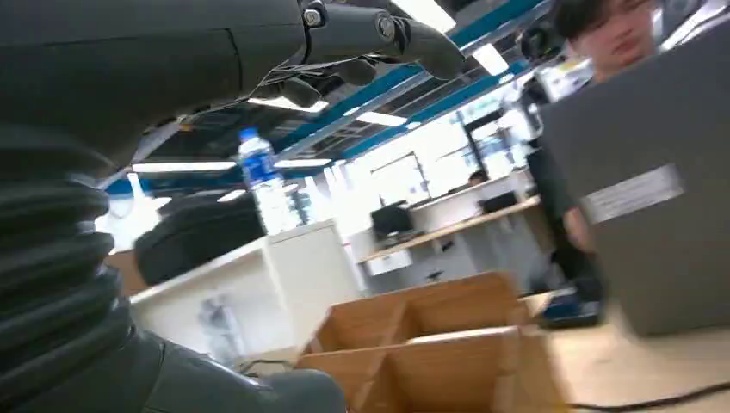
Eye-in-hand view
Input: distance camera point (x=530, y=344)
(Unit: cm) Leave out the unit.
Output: 22.9
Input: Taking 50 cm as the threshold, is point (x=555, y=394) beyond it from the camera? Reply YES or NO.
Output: NO.
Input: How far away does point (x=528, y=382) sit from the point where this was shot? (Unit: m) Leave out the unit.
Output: 0.211
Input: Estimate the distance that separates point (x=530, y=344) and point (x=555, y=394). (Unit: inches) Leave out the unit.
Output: 1.8
